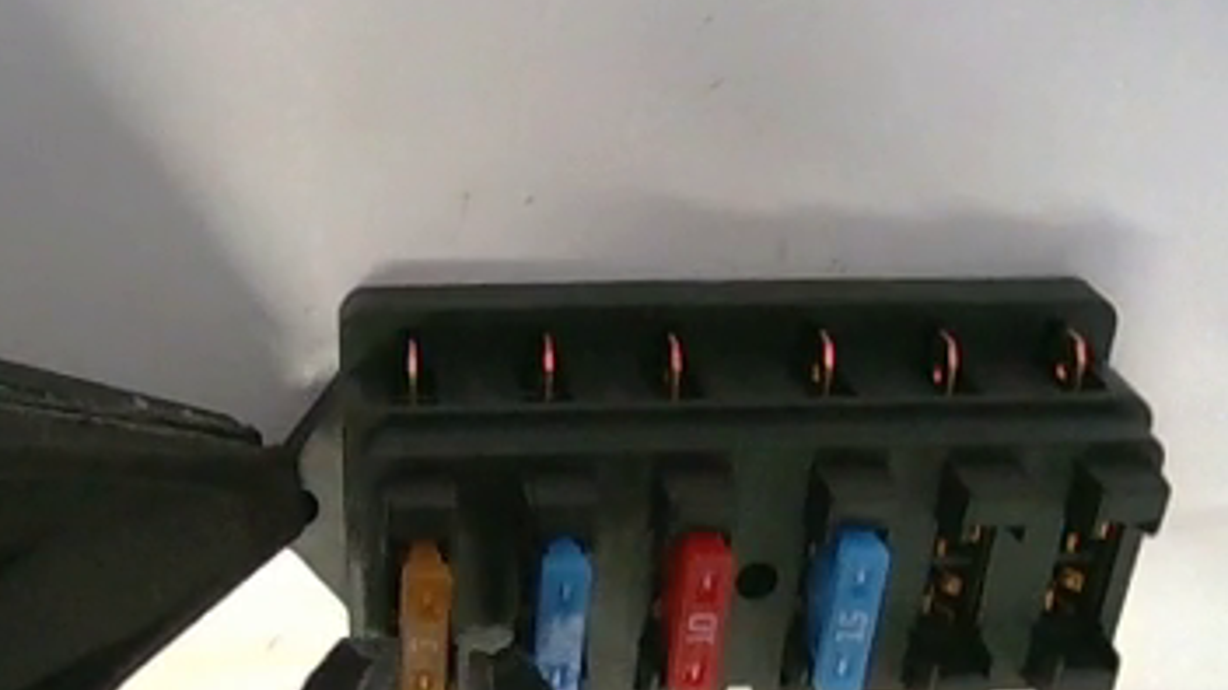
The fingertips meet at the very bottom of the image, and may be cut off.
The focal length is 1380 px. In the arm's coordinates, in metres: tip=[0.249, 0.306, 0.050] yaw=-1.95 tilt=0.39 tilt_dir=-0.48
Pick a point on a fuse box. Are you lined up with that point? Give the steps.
Fuse box: at (813, 495)
Going straight down, the gripper lands at: (402, 672)
Gap right in the image ≈ 0.045 m
Gap up in the image ≈ 0.017 m
Image right, in the arm's axes = (cos(yaw), sin(yaw)) = (cos(-1.95), sin(-1.95)) = (-0.370, -0.929)
Image up, in the arm's axes = (-sin(yaw), cos(yaw)) = (0.929, -0.370)
Move = gap right · image right + gap up · image up = 0.045 · (-0.370, -0.929) + 0.017 · (0.929, -0.370) = (-0.001, -0.048) m
Target = tip + move = (0.249, 0.306) + (-0.001, -0.048) = (0.248, 0.258) m
Length of the move = √((-0.001)² + (-0.048)²) = 0.048 m
Lined up (within 0.02 m)? 0.048 ≥ 0.02, so no
